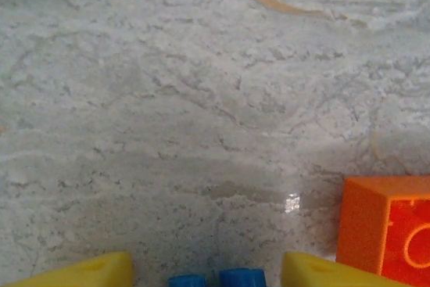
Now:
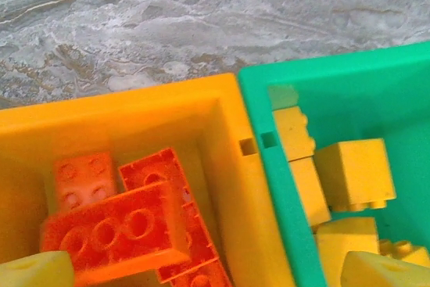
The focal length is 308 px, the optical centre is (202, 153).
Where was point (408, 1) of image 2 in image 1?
out of view
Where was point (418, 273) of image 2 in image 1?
on the gripper
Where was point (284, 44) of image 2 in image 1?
out of view
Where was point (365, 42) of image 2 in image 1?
out of view
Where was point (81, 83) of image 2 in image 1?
out of view
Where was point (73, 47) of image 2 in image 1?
out of view
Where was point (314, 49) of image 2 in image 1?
out of view
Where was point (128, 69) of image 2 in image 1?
out of view
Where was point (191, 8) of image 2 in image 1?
out of view
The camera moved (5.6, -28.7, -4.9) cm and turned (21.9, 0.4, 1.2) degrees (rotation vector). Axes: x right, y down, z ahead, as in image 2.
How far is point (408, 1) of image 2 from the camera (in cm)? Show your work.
Same point in image 1: out of view, so can't triangulate
Depth by eye ~ 26.3 cm
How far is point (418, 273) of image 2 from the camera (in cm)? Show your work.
Same point in image 1: it moves with the camera, so can't triangulate
Depth by eye ~ 7.4 cm
